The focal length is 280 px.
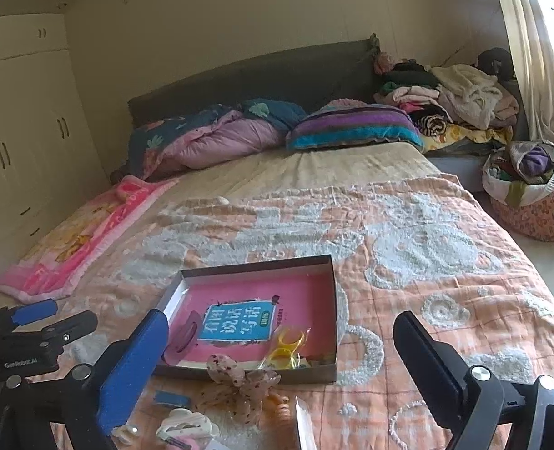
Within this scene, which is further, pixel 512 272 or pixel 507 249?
pixel 507 249

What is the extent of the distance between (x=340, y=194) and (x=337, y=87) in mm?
1447

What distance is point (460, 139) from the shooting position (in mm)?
1325

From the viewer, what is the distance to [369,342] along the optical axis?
13.20 inches

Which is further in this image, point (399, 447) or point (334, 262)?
point (334, 262)

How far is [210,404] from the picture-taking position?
287 millimetres

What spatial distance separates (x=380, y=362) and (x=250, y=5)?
2.550 meters

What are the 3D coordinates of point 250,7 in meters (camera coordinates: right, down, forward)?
(-0.226, -1.840, 1.814)

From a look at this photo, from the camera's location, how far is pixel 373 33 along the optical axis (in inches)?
67.30

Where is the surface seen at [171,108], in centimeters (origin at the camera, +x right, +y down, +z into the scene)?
(-90.3, -100.7, 213.2)

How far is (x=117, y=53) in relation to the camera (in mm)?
2050

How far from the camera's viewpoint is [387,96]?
1.509 m

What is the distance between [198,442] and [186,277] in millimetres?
342

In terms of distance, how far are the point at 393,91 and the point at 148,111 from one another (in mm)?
2001

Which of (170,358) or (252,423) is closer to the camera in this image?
(252,423)

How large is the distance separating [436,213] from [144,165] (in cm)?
140.6

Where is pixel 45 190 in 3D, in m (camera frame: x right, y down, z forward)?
(-2.128, -0.346, 1.900)

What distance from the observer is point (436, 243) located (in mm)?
483

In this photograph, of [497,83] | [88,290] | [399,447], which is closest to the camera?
[399,447]

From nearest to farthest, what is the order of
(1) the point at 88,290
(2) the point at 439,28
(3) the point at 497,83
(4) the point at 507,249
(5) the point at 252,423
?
1. (5) the point at 252,423
2. (4) the point at 507,249
3. (1) the point at 88,290
4. (3) the point at 497,83
5. (2) the point at 439,28

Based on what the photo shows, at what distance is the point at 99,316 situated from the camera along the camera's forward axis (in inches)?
19.65

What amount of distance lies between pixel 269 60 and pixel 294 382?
2212mm

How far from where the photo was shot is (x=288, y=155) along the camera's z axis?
1.289 meters
